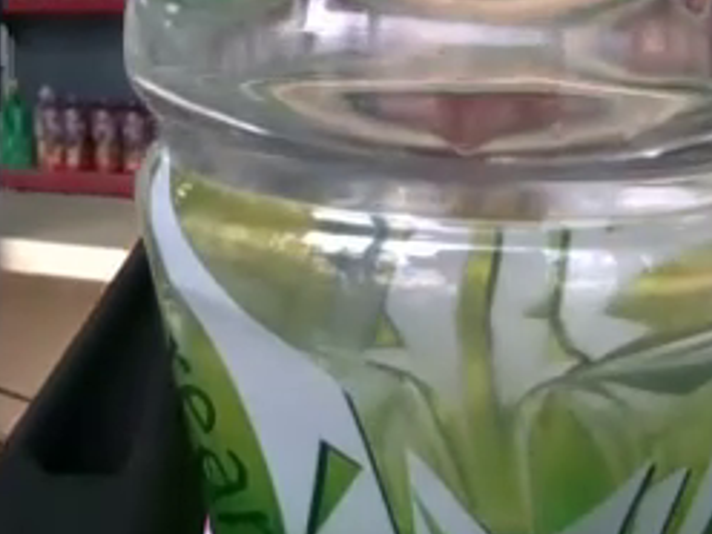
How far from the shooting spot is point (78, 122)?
6.079 ft

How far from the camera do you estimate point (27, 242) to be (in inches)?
19.95

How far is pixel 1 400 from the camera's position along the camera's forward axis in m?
0.690

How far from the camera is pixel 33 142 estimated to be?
1901 millimetres

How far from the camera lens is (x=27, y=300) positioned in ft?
2.056
